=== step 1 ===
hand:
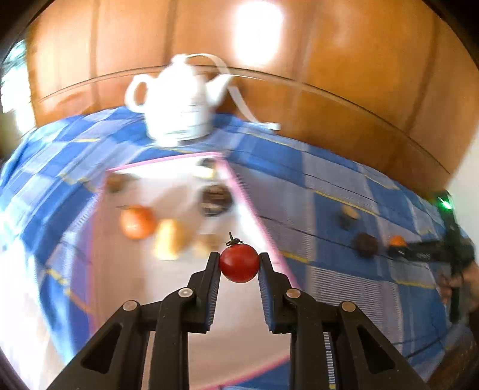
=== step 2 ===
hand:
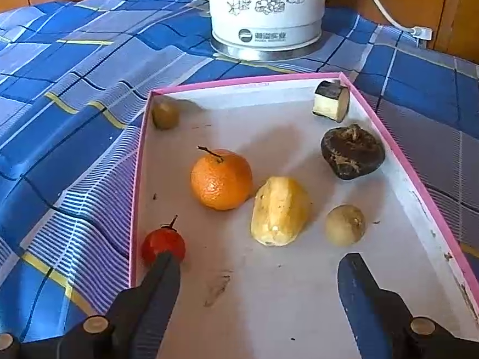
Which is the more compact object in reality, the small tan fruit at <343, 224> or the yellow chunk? small tan fruit
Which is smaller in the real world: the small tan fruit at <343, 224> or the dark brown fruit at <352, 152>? small tan fruit
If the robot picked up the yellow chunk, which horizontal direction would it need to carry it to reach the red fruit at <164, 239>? left
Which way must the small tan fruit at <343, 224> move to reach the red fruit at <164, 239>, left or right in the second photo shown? left
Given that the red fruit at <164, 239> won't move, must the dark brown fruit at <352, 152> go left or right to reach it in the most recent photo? left
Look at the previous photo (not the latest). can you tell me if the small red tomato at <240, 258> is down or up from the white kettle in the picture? down
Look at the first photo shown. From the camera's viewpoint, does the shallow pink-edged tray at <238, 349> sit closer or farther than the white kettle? closer
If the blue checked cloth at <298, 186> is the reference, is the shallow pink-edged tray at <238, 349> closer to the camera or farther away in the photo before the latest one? closer
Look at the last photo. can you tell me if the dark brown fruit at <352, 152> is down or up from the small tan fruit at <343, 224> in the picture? up
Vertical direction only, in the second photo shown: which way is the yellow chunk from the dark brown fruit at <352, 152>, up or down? down
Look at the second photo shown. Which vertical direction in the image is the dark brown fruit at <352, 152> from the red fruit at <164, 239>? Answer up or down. up
